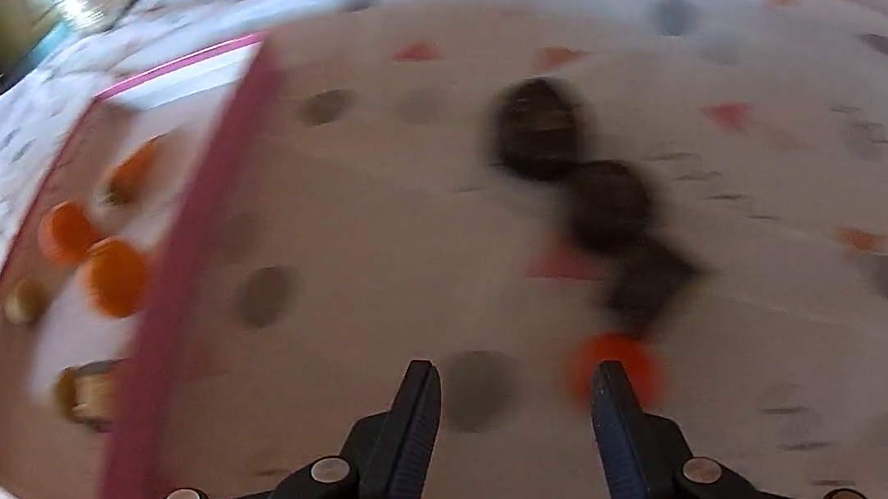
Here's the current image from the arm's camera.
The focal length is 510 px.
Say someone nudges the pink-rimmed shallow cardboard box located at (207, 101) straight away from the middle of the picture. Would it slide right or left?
Left.

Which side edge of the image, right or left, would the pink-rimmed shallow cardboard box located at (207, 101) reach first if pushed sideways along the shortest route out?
Left.

